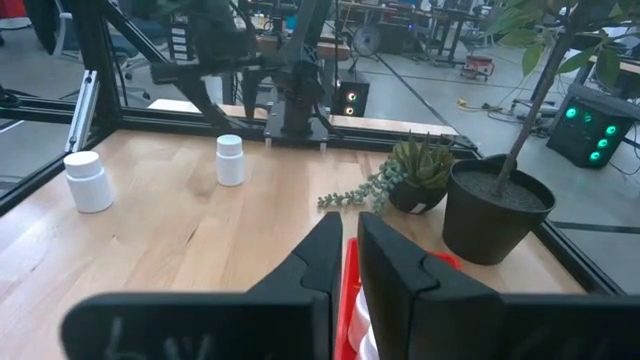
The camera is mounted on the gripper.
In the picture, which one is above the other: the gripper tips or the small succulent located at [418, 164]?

the small succulent located at [418, 164]

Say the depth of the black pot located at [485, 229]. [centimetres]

37.6

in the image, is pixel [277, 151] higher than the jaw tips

yes

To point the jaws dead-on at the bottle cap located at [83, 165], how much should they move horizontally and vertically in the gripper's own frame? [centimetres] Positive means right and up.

-29.1, -6.3

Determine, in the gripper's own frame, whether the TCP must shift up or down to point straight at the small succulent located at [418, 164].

down

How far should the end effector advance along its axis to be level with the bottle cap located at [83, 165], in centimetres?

26.7

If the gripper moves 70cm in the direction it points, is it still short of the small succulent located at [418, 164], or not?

no

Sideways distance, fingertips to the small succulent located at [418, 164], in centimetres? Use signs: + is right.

+12.3

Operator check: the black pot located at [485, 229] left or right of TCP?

right

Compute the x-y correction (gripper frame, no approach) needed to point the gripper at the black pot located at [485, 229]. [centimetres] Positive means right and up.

+18.2, -13.1

